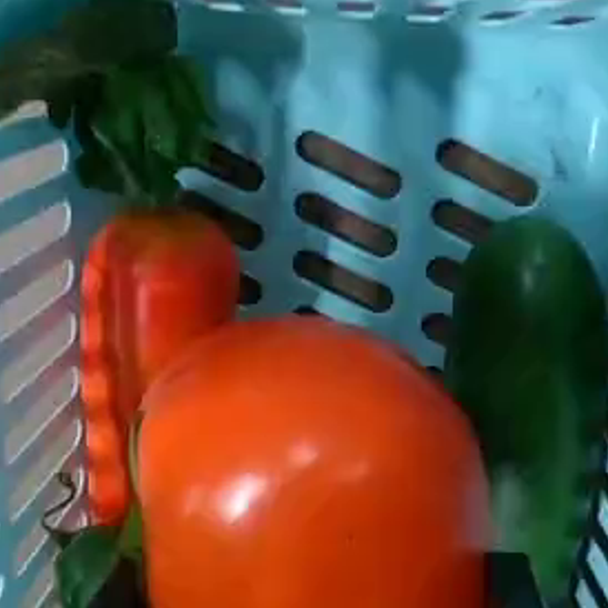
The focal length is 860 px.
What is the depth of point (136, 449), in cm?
15.6
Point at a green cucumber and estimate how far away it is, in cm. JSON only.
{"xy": [529, 349], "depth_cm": 23.8}
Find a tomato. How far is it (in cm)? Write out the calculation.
Pixel: (311, 478)
Opposite edges: (148, 560), (491, 528)
Span in pixels = sqrt((491 - 148)**2 + (560 - 528)**2) = 344 px
True span ~ 5.8 cm
Distance from the camera = focal length * true span / span in pixels = 860 * 5.8 / 344 = 14.5 cm
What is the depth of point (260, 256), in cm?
26.2
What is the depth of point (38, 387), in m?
0.223
